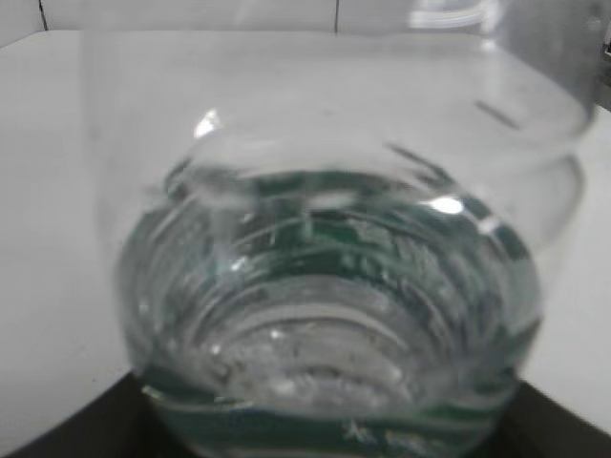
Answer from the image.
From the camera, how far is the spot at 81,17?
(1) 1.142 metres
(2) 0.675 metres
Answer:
2
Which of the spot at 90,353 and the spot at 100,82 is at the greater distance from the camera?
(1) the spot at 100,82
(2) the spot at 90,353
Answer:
1
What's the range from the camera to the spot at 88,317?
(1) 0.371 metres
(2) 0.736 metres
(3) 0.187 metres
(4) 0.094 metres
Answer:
3
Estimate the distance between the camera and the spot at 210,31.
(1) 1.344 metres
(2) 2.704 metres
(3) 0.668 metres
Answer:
3
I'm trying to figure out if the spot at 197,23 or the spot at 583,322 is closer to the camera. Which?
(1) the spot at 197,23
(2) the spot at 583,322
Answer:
2
